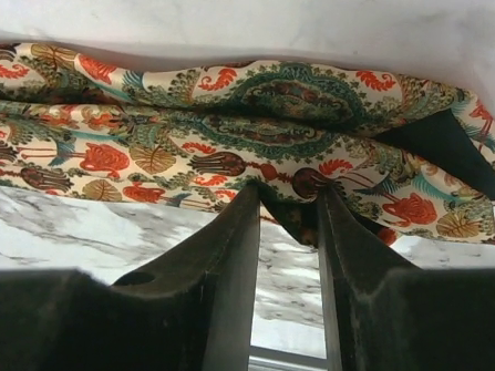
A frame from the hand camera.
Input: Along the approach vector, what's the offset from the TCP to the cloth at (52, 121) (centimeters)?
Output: Approx. 0.6 cm.
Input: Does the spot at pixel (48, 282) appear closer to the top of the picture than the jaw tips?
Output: No.
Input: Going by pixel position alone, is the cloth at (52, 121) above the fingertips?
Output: Yes.
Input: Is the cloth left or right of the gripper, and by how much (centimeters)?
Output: Estimate: 7.0 cm to the left.
